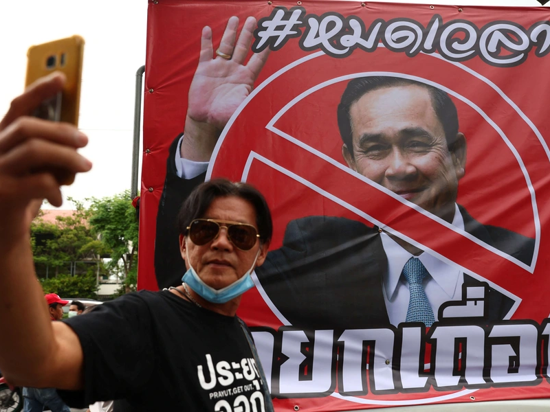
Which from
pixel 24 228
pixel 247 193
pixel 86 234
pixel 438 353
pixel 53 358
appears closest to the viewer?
pixel 24 228

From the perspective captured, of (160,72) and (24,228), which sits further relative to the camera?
(160,72)

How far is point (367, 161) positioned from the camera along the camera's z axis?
2790 millimetres

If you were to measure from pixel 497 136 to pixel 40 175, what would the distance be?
2.89 meters

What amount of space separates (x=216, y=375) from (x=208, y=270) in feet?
0.99

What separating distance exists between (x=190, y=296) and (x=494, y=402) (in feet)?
6.85

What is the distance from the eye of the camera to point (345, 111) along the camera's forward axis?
2866 millimetres

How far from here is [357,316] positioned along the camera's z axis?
8.76 ft

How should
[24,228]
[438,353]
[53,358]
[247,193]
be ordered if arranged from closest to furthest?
[24,228] < [53,358] < [247,193] < [438,353]

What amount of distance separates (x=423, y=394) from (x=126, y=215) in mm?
19415

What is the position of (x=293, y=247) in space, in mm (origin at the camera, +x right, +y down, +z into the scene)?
(101, 232, 2728)

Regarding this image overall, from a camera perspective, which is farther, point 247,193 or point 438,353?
point 438,353

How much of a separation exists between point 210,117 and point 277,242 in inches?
31.6

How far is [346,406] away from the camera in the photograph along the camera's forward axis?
257 centimetres

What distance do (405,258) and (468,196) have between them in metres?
0.54

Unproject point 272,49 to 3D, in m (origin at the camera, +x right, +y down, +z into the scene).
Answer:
(-0.01, -0.92, 2.87)

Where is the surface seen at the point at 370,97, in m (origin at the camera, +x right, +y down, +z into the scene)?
(0.56, -0.63, 2.87)

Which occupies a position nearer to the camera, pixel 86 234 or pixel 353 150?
pixel 353 150

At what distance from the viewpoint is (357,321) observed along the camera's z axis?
8.76ft

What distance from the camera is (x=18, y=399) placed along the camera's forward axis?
616 cm

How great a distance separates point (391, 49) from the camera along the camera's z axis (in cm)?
294

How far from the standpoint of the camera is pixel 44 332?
698mm

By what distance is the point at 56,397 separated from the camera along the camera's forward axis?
4546 millimetres
